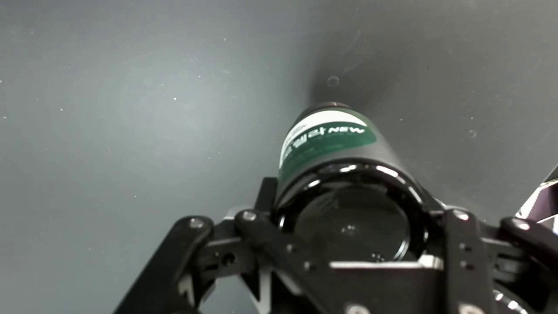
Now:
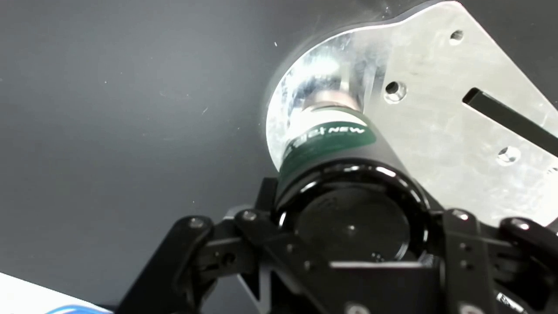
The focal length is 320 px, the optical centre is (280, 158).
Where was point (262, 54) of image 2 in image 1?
hidden
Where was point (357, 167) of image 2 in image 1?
moved
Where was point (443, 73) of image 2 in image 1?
hidden
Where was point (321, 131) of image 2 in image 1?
moved
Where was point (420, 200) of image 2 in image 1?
on the gripper
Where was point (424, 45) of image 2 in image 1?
hidden
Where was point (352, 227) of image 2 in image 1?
moved
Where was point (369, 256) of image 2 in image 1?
moved
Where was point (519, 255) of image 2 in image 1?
on the gripper
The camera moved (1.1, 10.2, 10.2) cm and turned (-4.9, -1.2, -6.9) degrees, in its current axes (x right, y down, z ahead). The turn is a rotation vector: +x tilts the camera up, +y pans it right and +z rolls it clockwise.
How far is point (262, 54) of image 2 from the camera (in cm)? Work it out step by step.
Same point in image 1: hidden, so can't triangulate
Depth by eye ≈ 23.0 cm
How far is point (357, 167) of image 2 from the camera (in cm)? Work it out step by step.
Same point in image 1: it moved, so can't triangulate
Depth by eye ≈ 11.9 cm
